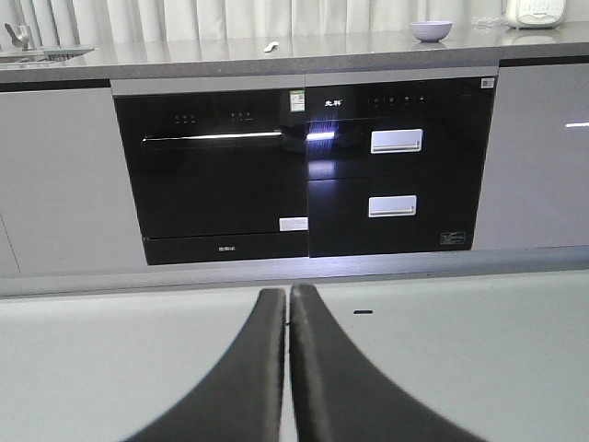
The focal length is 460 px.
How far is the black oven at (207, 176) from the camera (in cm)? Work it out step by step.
Real size ≈ 57.1 cm
Edges: (131, 180), (305, 172)
Apparent size = √((305 − 131)² + (180 − 172)²) = 174 px
Depth = focal length × real size / apparent size = 460 × 57.1 / 174 = 151.0 cm
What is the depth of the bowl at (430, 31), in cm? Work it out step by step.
Real size ≈ 11.1 cm
Edges: (411, 31), (448, 31)
Apparent size = 448 − 411 = 37 px
Depth = focal length × real size / apparent size = 460 × 11.1 / 37 = 138.0 cm
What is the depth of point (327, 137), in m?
1.458
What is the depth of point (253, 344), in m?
0.088
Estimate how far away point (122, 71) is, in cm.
135.4
